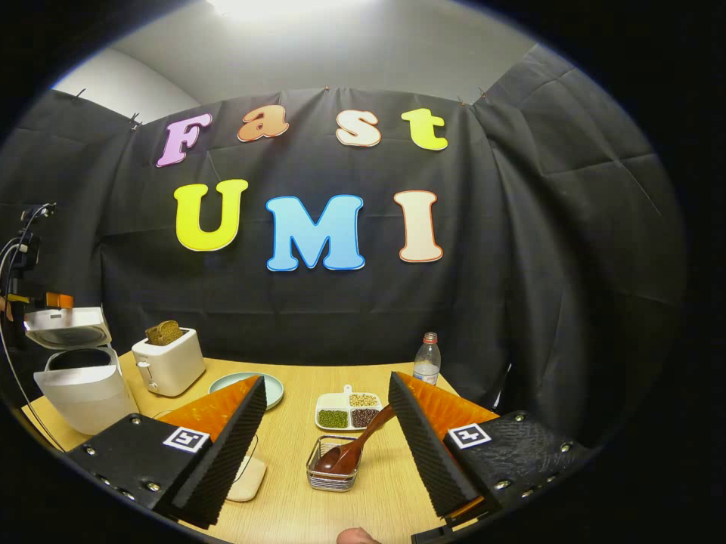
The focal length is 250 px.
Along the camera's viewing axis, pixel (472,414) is 9.0 cm out.
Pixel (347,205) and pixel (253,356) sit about 74.9 cm from each other.
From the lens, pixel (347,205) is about 85.9 cm away.
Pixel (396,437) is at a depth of 38.7 cm.
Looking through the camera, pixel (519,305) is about 74.2 cm away.
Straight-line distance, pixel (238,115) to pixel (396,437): 141.8 cm.
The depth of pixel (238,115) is 78.8 cm.
